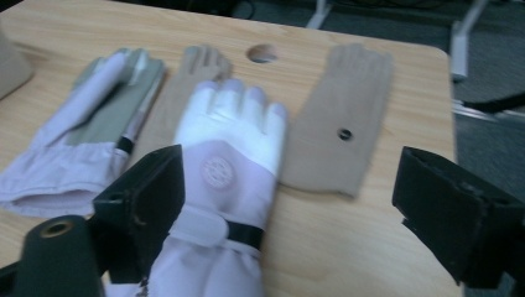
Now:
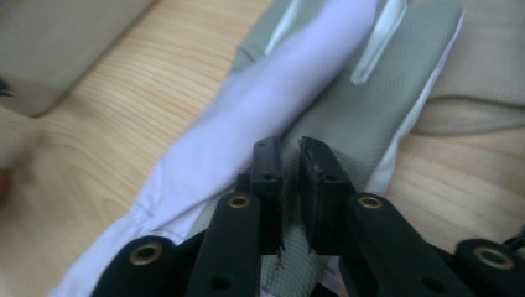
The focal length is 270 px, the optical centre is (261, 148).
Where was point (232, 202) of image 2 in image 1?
on the gripper
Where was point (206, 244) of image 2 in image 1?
on the gripper
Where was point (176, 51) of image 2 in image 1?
out of view
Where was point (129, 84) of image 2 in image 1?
out of view
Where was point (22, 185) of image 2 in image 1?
out of view
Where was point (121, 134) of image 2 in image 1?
out of view
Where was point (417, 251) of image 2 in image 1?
on the gripper
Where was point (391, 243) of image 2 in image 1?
on the gripper
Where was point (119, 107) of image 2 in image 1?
out of view
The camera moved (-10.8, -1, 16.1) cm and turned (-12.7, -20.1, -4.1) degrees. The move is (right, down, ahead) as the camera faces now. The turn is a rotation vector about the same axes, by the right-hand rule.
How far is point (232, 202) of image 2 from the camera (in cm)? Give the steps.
Same point in image 1: it moves with the camera, so can't triangulate
Depth by eye: about 7.0 cm
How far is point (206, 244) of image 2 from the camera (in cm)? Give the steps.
Same point in image 1: it moves with the camera, so can't triangulate
Depth by eye: about 5.5 cm
